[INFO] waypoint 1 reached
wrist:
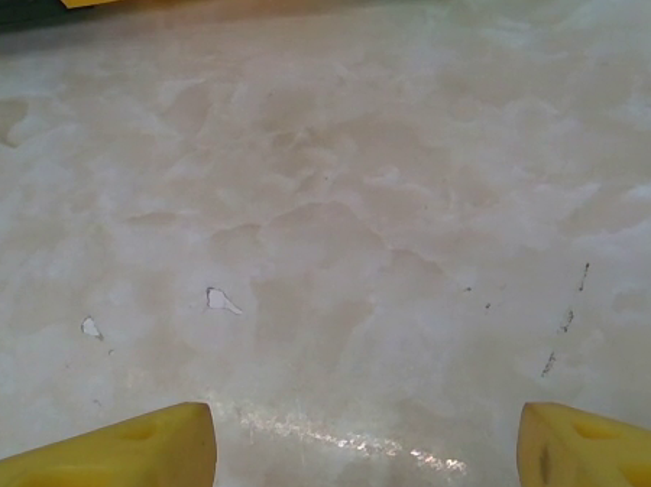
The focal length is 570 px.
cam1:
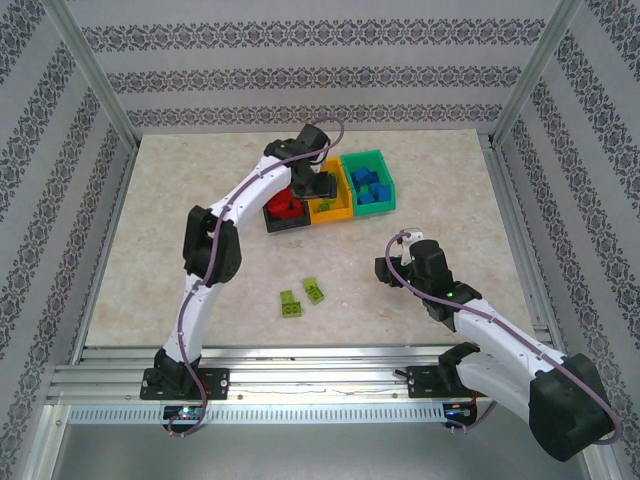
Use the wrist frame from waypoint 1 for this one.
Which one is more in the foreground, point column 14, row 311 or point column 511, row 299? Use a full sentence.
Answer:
The nearer to the camera, of point column 14, row 311 and point column 511, row 299, is point column 511, row 299.
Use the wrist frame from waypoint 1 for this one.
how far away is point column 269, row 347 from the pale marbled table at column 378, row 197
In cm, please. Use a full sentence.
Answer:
The vector from the pale marbled table at column 378, row 197 to point column 269, row 347 has a length of 6.5 cm.
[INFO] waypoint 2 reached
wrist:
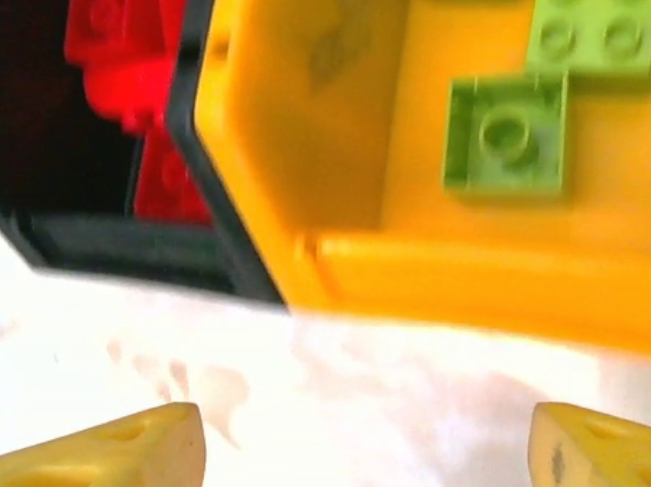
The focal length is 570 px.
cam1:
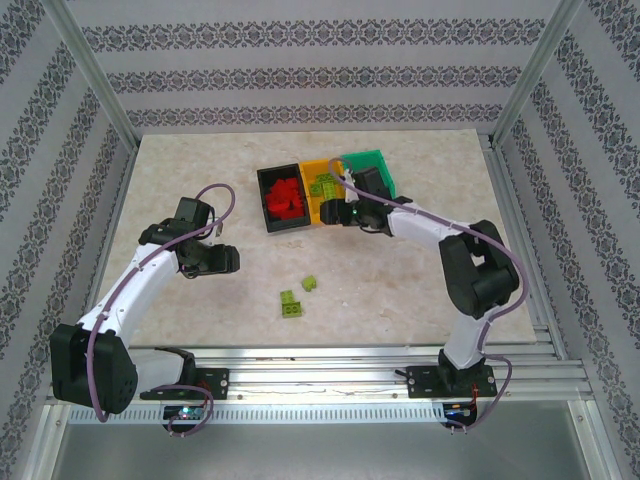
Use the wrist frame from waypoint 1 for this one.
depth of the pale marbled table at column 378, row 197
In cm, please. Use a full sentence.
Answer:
Looking through the camera, the pale marbled table at column 378, row 197 is about 20.5 cm away.
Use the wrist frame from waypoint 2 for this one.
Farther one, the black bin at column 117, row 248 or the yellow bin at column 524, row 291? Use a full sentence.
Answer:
Between the black bin at column 117, row 248 and the yellow bin at column 524, row 291, the one lying at greater depth is the black bin.
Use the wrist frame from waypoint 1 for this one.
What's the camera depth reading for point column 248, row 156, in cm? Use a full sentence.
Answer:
The camera is separated from point column 248, row 156 by 22.8 cm.
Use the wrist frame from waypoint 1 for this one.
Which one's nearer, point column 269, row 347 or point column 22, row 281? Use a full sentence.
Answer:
Out of point column 269, row 347 and point column 22, row 281, closest to the camera is point column 269, row 347.
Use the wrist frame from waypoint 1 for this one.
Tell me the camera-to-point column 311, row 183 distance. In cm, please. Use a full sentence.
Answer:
In camera coordinates, point column 311, row 183 has a depth of 21.5 cm.
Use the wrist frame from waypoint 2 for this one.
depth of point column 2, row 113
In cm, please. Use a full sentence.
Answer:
Point column 2, row 113 has a depth from the camera of 20.0 cm.
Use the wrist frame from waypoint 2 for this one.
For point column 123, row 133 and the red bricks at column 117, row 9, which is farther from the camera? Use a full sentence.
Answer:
Depth comparison of point column 123, row 133 and the red bricks at column 117, row 9: the farther is point column 123, row 133.
